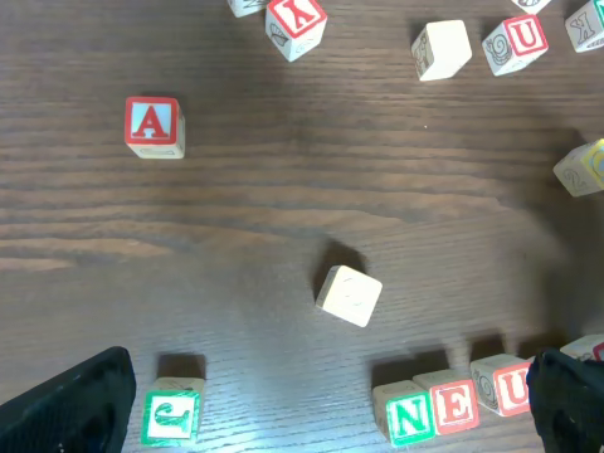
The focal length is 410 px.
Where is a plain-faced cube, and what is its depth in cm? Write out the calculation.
Location: (350, 296)
Opposite edges: (323, 283), (375, 306)
Size in the image = √((375 - 323)² + (306 - 283)²) = 57 px
Physical size ≈ 3.6 cm
Distance from the camera = focal length · physical size / size in the image = 410 · 3.6 / 57 = 25.9 cm
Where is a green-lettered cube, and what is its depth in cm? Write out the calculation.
Location: (171, 415)
Opposite edges: (144, 410), (201, 410)
Size in the image = 201 - 144 = 57 px
Physical size ≈ 3.1 cm
Distance from the camera = focal length · physical size / size in the image = 410 · 3.1 / 57 = 22.3 cm
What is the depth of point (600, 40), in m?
0.329
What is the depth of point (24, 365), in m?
0.245
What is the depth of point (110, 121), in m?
0.270
